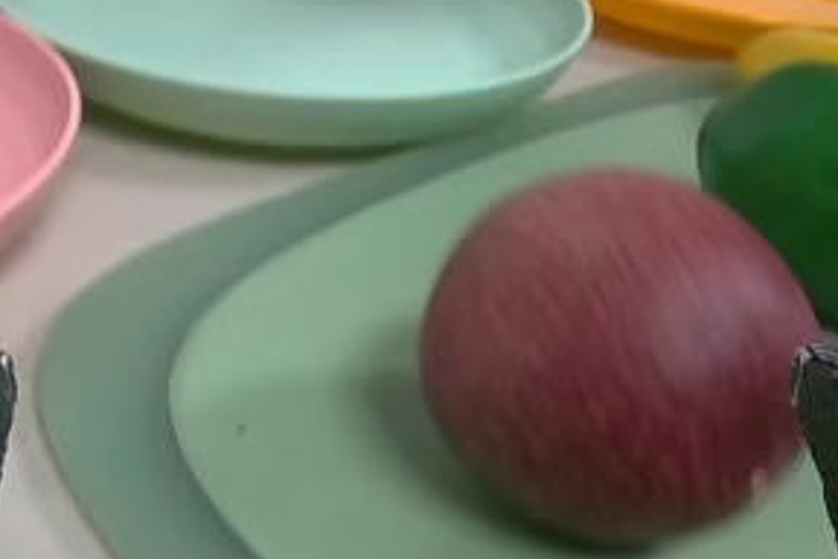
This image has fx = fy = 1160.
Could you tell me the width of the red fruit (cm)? 5.7 cm
